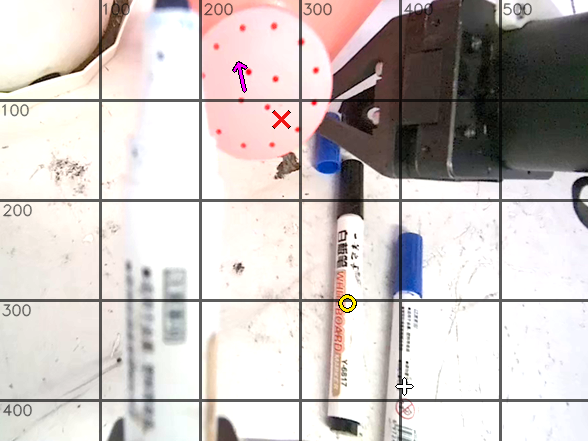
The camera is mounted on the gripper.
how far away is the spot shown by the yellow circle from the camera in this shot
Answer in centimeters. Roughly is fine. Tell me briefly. Around 24 cm.
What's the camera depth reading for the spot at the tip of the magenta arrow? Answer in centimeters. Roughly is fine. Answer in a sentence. That's 17 cm.
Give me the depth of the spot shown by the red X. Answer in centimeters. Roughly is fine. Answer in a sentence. It's 19 cm away.
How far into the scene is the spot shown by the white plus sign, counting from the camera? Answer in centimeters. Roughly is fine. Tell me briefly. Around 24 cm.
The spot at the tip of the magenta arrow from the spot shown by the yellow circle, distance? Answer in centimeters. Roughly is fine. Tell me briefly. Looks like 13 cm.
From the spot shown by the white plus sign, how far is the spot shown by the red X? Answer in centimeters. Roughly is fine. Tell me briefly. Best guess: 14 cm.
